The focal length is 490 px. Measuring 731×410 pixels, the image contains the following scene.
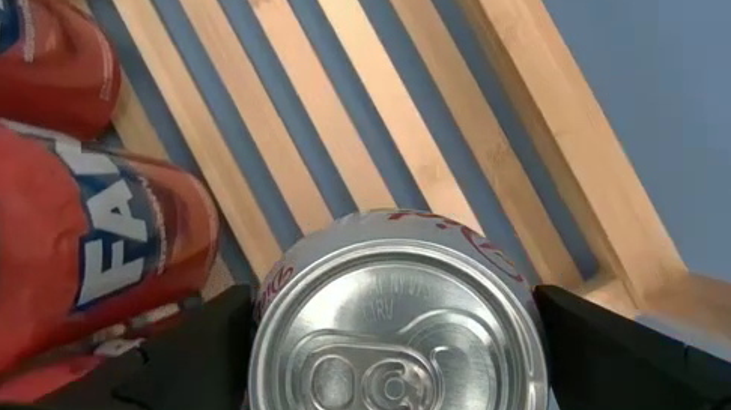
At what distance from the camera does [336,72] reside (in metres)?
0.215

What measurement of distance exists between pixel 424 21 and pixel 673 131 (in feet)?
0.363

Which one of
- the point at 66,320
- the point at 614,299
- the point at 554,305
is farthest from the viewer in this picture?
the point at 614,299

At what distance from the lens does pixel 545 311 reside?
0.100 meters

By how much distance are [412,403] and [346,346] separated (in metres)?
0.016

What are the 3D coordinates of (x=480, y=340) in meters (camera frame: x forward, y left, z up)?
(0.087, -0.021, -0.024)

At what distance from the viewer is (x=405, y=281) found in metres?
0.087

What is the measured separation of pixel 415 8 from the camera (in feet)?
0.691

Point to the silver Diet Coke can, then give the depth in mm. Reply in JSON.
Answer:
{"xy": [390, 362], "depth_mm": 86}

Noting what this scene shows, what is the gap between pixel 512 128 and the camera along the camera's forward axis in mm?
204

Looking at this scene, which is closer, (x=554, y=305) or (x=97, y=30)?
(x=554, y=305)

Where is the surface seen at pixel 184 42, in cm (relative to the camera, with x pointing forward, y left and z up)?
(22.1, 8.3, 7.4)

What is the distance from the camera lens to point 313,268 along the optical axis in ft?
0.284

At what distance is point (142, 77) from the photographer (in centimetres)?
22.4

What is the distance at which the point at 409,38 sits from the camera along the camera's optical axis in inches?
8.29

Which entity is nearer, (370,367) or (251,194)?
(370,367)

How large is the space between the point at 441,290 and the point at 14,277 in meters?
0.092

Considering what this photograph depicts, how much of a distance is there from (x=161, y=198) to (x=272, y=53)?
0.091 meters
